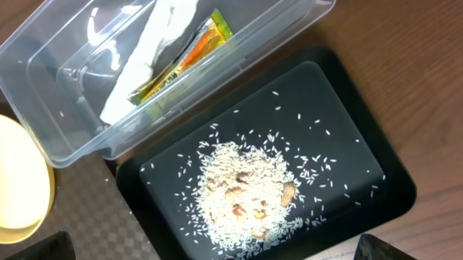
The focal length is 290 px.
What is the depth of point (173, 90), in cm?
26.6
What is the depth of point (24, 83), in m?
0.292
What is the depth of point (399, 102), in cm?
28.6
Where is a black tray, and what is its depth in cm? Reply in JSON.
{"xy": [307, 86], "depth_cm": 30.5}
